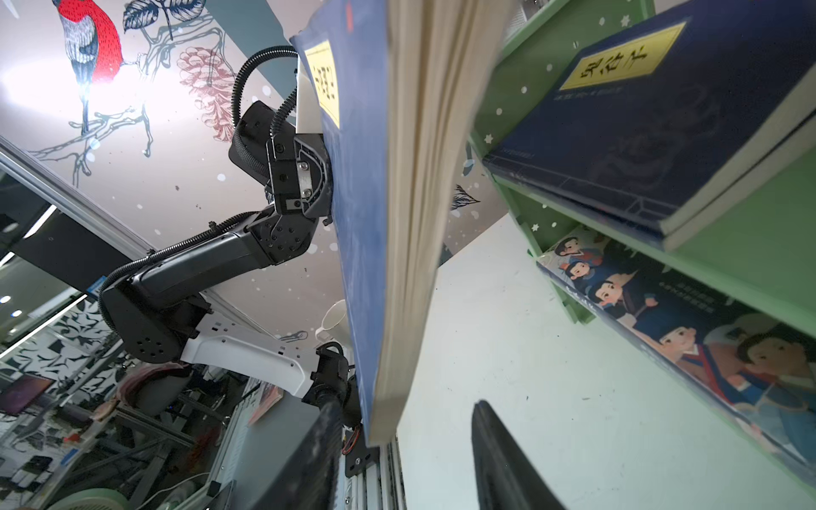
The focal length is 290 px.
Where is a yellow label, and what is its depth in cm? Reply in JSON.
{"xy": [633, 59], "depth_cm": 19.9}
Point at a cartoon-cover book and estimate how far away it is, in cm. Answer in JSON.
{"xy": [740, 356], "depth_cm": 18.6}
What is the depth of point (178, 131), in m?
0.61
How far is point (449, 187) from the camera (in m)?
0.06
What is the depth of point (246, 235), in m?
0.33
